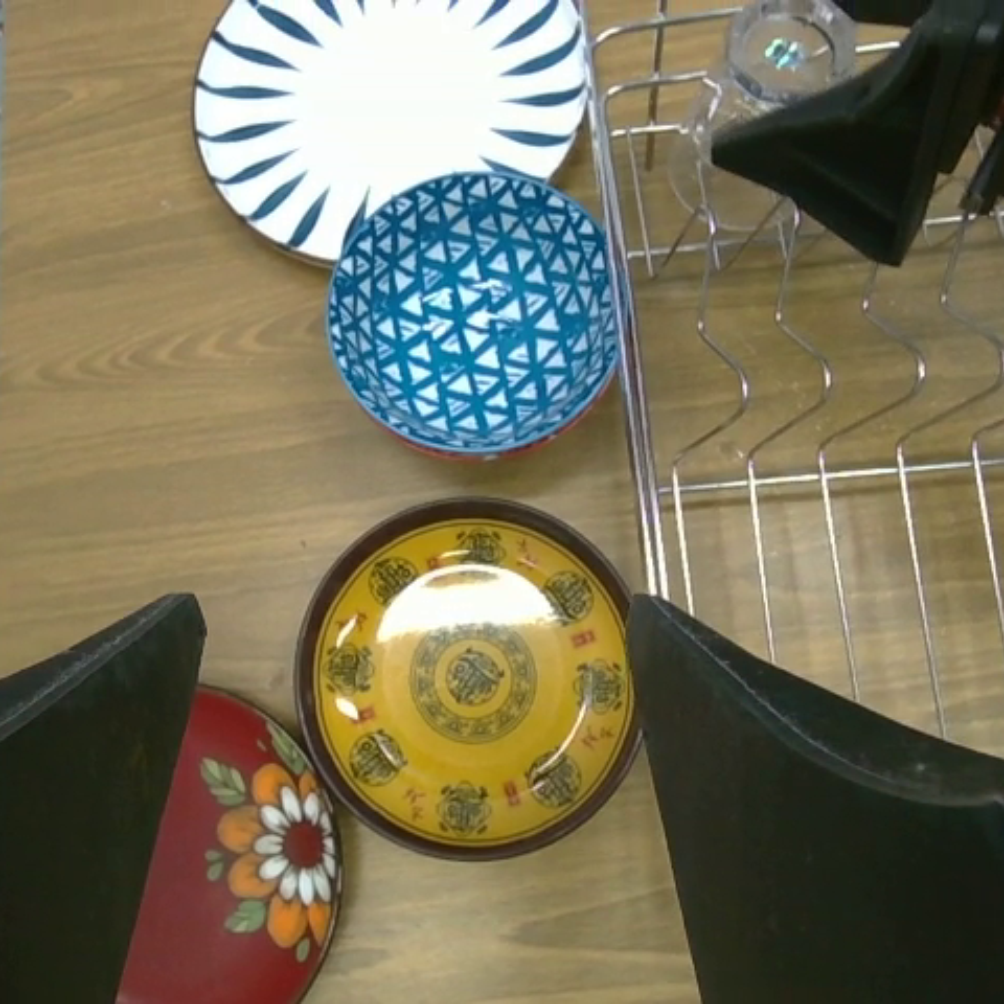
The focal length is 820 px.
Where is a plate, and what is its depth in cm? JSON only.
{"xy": [467, 705], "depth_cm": 35.7}
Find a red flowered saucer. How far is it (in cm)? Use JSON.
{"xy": [239, 910], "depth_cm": 34.8}
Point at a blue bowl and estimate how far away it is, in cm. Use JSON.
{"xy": [471, 323], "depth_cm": 36.9}
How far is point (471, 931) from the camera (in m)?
0.343
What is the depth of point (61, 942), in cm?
9.8
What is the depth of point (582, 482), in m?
0.374
